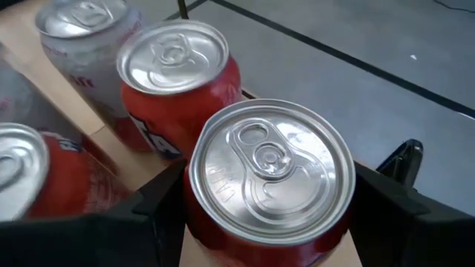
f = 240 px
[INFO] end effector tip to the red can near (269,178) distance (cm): 3.0
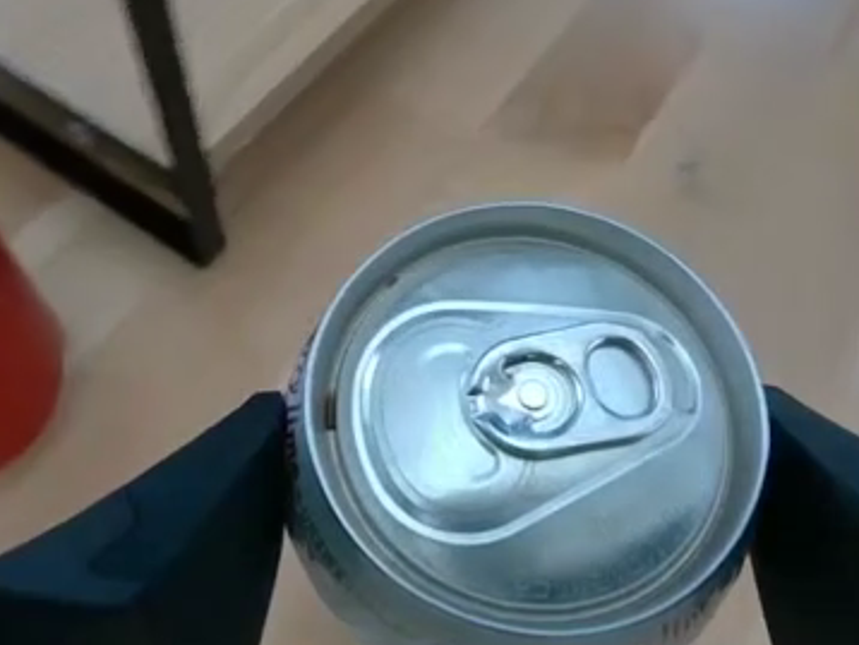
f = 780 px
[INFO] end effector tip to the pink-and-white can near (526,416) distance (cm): 2.3
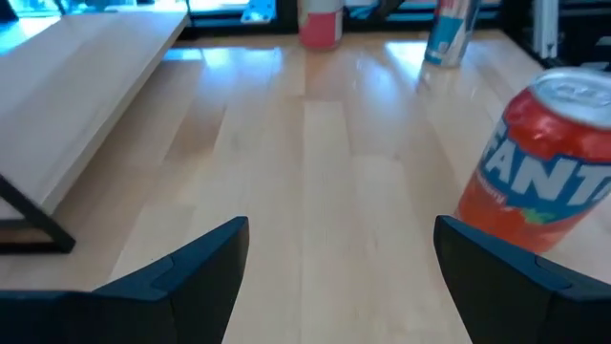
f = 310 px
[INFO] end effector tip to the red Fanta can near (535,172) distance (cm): 12.3
